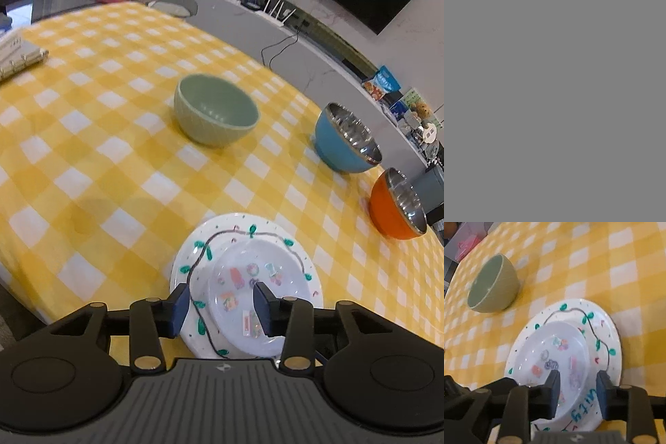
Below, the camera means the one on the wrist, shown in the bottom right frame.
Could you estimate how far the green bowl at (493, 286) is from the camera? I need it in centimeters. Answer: From the viewpoint of this photo, the green bowl at (493, 286) is 29.2 cm away.
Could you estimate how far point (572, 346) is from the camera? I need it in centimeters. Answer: From the viewpoint of this photo, point (572, 346) is 20.8 cm away.
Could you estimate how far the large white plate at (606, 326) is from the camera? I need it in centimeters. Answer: From the viewpoint of this photo, the large white plate at (606, 326) is 18.6 cm away.
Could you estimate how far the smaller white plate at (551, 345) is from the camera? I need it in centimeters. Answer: From the viewpoint of this photo, the smaller white plate at (551, 345) is 22.8 cm away.
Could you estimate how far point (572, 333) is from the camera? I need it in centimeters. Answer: From the viewpoint of this photo, point (572, 333) is 21.2 cm away.
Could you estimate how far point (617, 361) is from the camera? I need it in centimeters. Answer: From the viewpoint of this photo, point (617, 361) is 16.9 cm away.
